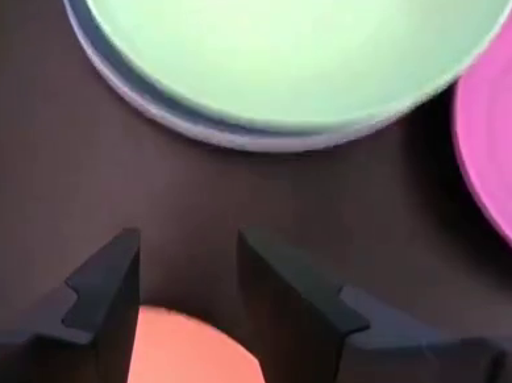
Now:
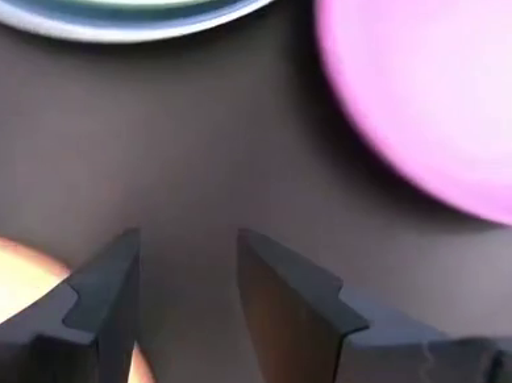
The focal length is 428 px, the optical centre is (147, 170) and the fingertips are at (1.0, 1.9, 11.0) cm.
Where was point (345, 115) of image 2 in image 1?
[474, 197]
